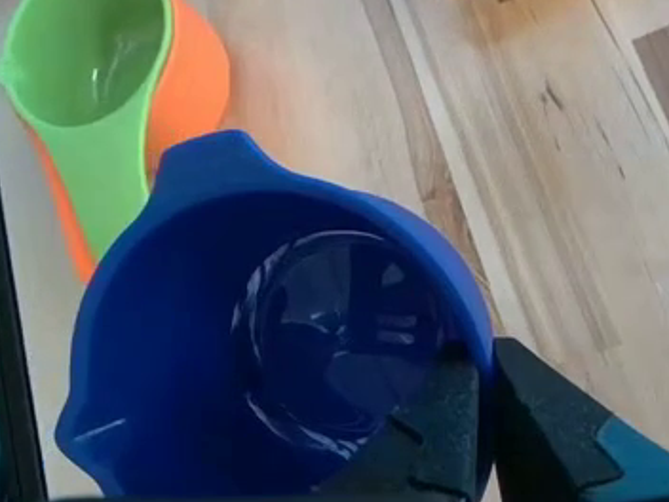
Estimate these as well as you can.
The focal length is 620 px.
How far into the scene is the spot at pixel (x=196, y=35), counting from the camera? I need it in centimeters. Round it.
approx. 28 centimeters
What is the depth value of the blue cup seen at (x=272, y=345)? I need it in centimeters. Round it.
approx. 15 centimeters
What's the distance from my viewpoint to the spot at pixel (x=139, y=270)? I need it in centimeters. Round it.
approx. 12 centimeters
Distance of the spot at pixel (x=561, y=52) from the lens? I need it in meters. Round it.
approx. 0.25 meters
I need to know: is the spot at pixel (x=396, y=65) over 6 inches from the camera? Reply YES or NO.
YES
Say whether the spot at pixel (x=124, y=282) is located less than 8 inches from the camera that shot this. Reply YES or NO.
YES
